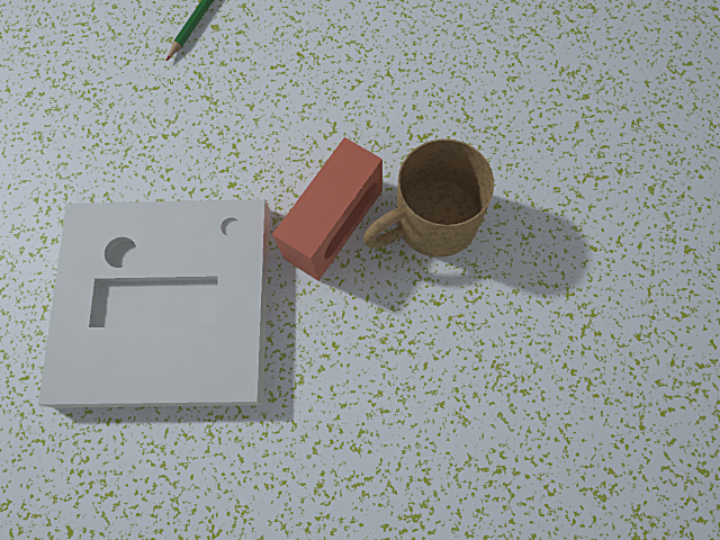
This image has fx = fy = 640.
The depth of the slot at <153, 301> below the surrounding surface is 0.4 in.
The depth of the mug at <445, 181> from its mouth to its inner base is 2.8 in.
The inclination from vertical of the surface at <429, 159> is 0 deg.
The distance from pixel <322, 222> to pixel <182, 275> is 5.1 in.
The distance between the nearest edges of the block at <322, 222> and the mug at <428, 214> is 0.7 in.
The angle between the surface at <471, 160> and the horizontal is 90 deg.
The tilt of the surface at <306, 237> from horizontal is 0 deg.
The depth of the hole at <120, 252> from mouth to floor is 0.5 in.
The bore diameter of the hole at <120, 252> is 1.1 in.
